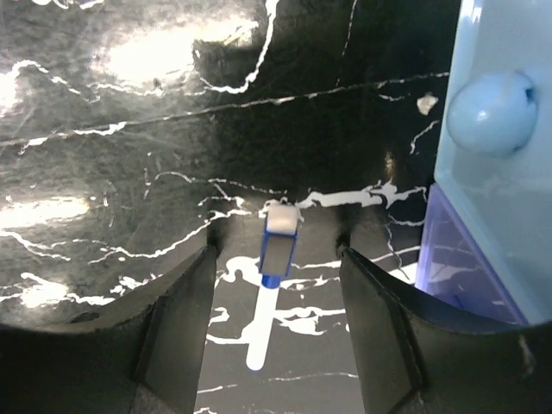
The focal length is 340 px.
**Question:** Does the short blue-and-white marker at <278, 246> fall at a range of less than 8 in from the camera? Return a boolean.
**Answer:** true

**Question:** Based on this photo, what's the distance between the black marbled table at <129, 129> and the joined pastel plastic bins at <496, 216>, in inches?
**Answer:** 4.7

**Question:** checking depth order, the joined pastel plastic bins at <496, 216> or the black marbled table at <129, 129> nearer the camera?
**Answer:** joined pastel plastic bins

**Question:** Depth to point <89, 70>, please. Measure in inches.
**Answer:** 4.3

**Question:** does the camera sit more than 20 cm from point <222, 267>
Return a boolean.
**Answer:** false

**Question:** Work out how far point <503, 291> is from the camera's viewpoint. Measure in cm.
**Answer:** 8.5

